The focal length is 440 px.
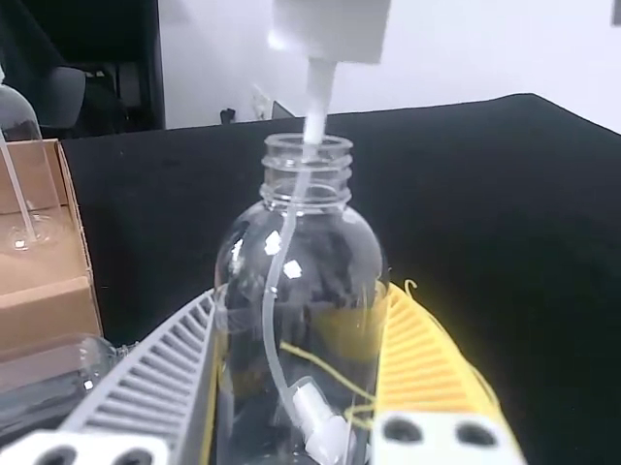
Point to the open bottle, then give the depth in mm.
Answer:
[310, 243], 96 mm

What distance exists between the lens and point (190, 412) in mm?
90

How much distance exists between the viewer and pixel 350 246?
0.099m

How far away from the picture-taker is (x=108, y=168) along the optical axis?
39.6 cm

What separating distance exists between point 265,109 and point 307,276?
5.805 feet

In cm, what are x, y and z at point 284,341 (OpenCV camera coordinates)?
(-0.3, 2.6, 9.9)

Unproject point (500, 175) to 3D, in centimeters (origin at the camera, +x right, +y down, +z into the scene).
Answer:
(21.4, -5.4, 47.1)

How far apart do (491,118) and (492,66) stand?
229 millimetres

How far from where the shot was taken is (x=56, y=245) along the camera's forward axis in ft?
0.891

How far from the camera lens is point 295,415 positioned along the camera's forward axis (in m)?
0.102

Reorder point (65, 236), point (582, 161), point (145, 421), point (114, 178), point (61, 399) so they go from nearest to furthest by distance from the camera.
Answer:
1. point (145, 421)
2. point (61, 399)
3. point (65, 236)
4. point (114, 178)
5. point (582, 161)

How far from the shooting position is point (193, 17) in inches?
67.13

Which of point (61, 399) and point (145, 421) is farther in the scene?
point (61, 399)

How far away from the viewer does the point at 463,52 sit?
82.9 centimetres

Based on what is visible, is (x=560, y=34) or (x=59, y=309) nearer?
(x=59, y=309)

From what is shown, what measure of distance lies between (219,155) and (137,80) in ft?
3.672

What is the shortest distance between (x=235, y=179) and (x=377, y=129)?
21.9cm

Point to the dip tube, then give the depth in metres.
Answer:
(277, 321), 0.098 metres

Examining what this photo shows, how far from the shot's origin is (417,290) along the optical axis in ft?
1.006
